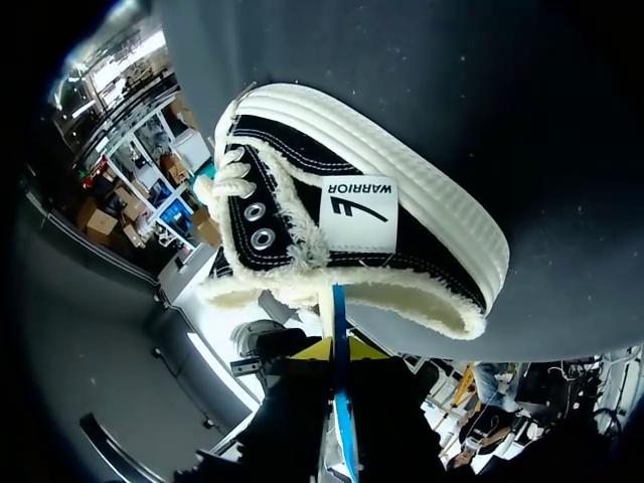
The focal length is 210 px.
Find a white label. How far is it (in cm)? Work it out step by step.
Position in the image: (358, 205)
Opposite edges: (320, 212), (397, 215)
Span in pixels = √((397 - 320)² + (215 - 212)²) = 77 px
Physical span ≈ 3.2 cm
Distance = focal length · physical span / span in pixels = 210 · 3.2 / 77 = 8.7 cm
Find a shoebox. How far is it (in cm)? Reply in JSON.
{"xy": [204, 228], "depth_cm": 168.1}
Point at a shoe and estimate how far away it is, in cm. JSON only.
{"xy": [300, 235], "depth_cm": 8.6}
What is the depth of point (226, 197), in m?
0.11
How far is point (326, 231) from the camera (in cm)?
8.6
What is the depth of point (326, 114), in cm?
9.8
